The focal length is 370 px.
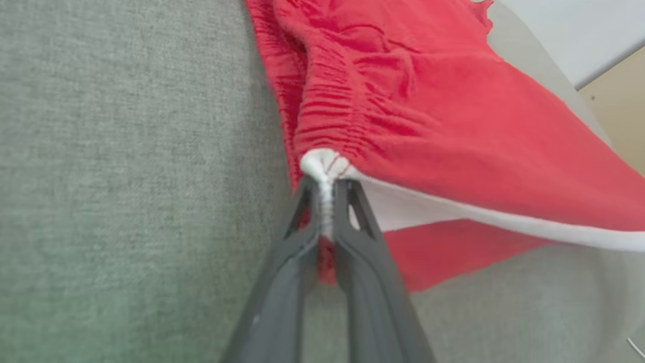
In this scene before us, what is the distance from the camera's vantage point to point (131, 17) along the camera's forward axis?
144 millimetres

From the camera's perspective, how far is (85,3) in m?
0.135

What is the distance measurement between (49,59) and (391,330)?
0.438ft

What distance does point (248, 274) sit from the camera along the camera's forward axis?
0.131 metres

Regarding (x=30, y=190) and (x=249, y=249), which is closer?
(x=30, y=190)

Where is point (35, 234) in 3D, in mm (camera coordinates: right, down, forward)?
(-79, 15, 98)

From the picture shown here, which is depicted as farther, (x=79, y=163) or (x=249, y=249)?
(x=249, y=249)

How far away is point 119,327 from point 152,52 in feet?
0.331

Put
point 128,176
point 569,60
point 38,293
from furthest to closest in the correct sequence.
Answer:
1. point 569,60
2. point 128,176
3. point 38,293

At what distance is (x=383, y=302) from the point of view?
0.223ft

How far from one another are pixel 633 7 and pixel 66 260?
47.70 inches

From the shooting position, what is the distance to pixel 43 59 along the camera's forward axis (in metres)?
0.116

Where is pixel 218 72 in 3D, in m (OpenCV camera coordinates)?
(-0.045, -0.047, 0.158)

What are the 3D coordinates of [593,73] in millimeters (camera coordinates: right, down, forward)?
(806, -321, 1061)

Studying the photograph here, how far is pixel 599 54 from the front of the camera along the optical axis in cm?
99.3

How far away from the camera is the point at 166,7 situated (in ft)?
0.516

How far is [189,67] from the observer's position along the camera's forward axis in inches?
5.90

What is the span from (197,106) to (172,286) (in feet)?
0.229

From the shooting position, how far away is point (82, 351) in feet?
0.313

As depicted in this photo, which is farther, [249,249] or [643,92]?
[643,92]

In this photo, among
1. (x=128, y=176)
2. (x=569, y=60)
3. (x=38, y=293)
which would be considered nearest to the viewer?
(x=38, y=293)

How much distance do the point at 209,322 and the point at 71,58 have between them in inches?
3.97

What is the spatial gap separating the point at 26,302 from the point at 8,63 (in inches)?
2.92
